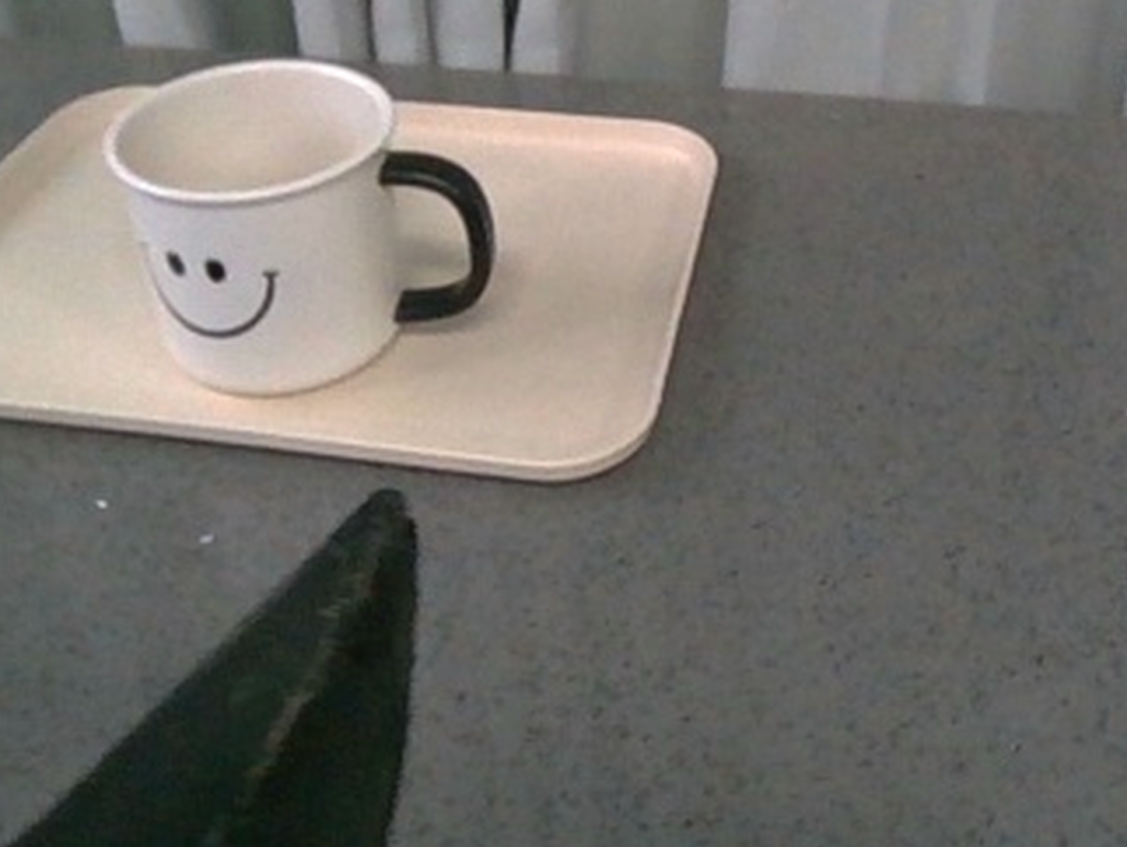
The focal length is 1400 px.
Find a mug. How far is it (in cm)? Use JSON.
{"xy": [229, 239], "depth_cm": 43.7}
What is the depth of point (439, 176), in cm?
46.9
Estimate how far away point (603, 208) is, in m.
0.593
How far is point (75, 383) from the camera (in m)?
0.494
